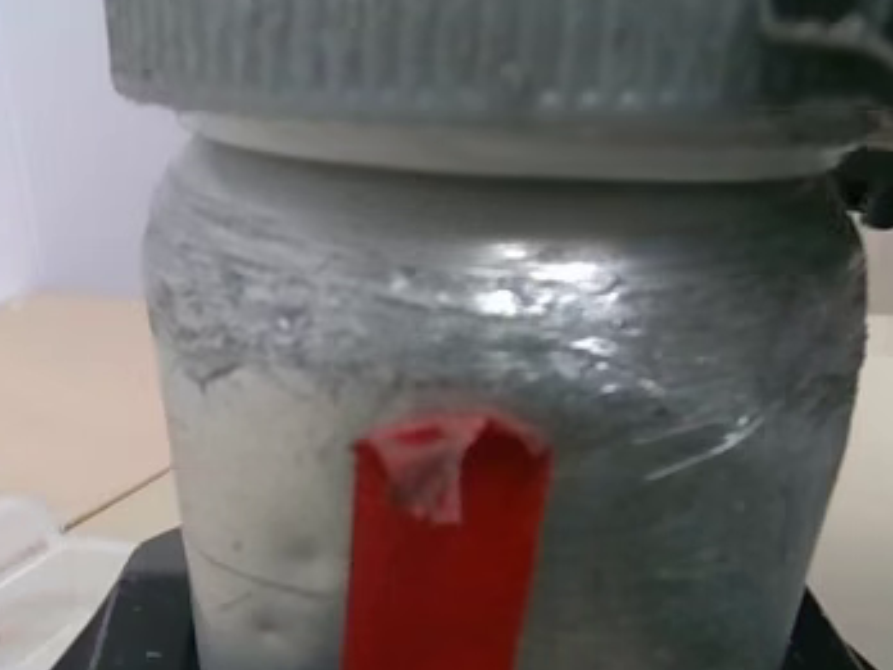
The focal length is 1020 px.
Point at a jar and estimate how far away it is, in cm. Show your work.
Location: (501, 635)
Opposite edges: (181, 513), (842, 444)
Size in pixels = sqrt((842 - 181)^2 + (513 - 444)^2) = 665 px
Actual size ≈ 4.0 cm
Depth = focal length * actual size / size in pixels = 1020 * 4.0 / 665 = 6.1 cm
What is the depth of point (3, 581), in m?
0.311
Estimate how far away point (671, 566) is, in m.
0.056
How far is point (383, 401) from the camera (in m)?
0.054
